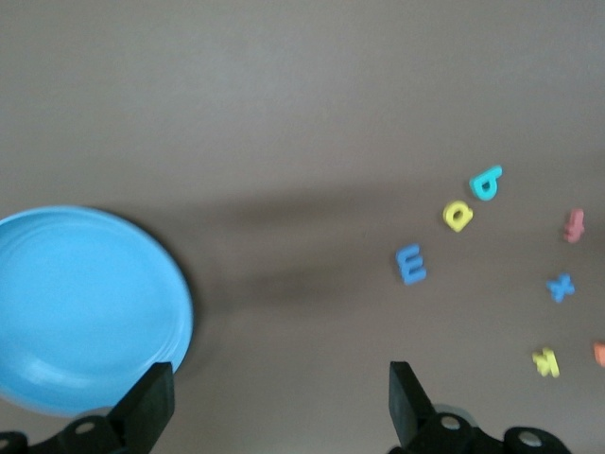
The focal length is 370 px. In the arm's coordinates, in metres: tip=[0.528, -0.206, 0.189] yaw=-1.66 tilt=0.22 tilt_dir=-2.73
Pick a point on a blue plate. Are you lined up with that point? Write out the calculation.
Blue plate: at (95, 300)
Spot straight below the gripper: (272, 240)
Error right in the image ≈ -0.165 m
Error up in the image ≈ -0.045 m
Image right, in the arm's axes = (cos(yaw), sin(yaw)) = (cos(-1.66), sin(-1.66)) = (-0.089, -0.996)
Image up, in the arm's axes = (-sin(yaw), cos(yaw)) = (0.996, -0.089)
Move = error right * image right + error up * image up = -0.165 * (-0.089, -0.996) + (-0.045) * (0.996, -0.089) = (-0.030, 0.168) m
New position = tip + move = (0.528, -0.206) + (-0.030, 0.168) = (0.498, -0.038) m
Distance to move = sqrt((-0.030)^2 + 0.168^2) = 0.171 m
Lined up (within 0.02 m)? 0.171 >= 0.02, so no
